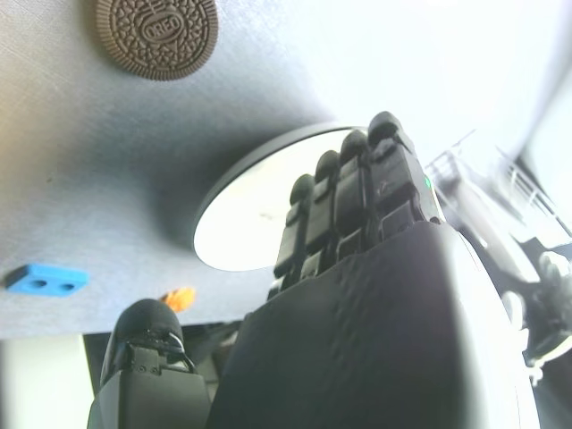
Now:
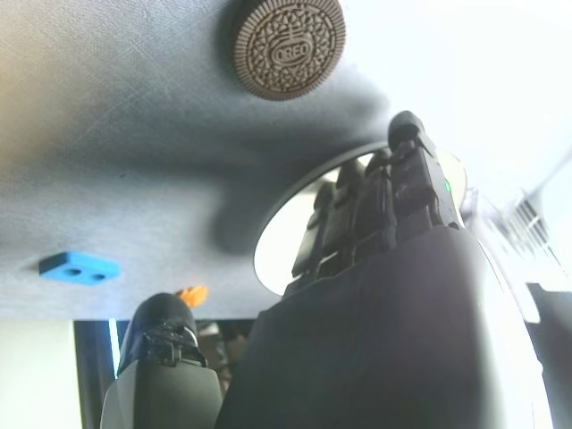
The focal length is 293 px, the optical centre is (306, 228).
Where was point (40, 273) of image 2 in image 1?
[6, 287]
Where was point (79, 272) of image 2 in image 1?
[45, 283]
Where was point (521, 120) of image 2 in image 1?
[470, 69]
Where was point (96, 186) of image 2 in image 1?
[27, 193]
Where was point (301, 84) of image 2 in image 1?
[189, 59]
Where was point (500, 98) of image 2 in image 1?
[433, 49]
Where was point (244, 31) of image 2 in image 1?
[101, 14]
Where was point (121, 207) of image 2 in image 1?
[63, 213]
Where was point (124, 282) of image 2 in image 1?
[101, 292]
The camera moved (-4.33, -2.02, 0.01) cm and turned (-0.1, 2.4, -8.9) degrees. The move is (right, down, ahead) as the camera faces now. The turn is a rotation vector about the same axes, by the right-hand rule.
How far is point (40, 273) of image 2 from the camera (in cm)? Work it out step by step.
Same point in image 1: (6, 287)
Lens distortion: too large to triangulate
Depth by eye ≈ 18.0 cm
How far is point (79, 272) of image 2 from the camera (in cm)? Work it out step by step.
Same point in image 1: (45, 283)
Lens distortion: small
Corrected for the turn = (45, 283) rotated by (0.1, -2.4, 8.9) degrees = (17, 241)
Disparity in x = 17 − 79 = -62 px
Pixels from centre = 17 − 306 = -289 px
Depth = (focal length × move right − pixels from centre × move ahead) ÷ disparity = (293 × (-4.33) − (-289) × 0.01) ÷ (-62) = (-1268.69 − (-2.89)) ÷ (-62) = -1265.8 ÷ (-62) = 20.4 cm
